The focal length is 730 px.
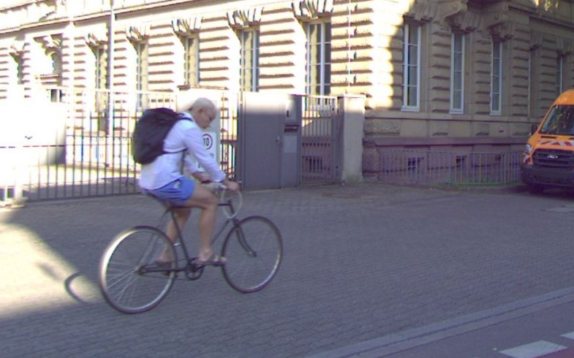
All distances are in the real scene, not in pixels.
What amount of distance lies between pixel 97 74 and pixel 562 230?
2073 cm

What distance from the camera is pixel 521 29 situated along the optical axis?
2190 cm

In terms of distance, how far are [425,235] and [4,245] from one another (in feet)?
17.2

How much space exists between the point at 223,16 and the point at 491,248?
558 inches

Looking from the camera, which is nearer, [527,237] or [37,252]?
[37,252]

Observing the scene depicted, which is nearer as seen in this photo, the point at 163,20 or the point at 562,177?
the point at 562,177

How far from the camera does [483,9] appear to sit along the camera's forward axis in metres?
20.3

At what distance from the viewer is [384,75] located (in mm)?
17383

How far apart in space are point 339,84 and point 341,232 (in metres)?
8.61

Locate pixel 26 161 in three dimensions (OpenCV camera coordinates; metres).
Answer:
(-4.14, -0.29, 12.40)

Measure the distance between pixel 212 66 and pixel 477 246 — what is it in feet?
46.6

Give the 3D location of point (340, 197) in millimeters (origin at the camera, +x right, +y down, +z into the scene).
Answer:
(1057, 340, 13951)

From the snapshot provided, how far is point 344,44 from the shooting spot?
17.9m

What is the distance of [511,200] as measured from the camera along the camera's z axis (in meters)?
13.9

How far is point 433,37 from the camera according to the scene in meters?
18.8

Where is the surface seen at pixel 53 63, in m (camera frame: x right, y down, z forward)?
(-9.09, -4.44, 29.91)

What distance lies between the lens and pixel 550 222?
37.2 feet

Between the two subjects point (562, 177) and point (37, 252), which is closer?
point (37, 252)

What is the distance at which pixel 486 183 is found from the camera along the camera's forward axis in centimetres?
1740

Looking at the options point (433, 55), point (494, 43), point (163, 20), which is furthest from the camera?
point (163, 20)

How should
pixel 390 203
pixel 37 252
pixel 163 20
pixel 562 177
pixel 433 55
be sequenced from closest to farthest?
pixel 37 252, pixel 390 203, pixel 562 177, pixel 433 55, pixel 163 20

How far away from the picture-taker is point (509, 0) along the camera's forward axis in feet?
69.1

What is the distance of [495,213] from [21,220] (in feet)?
24.3
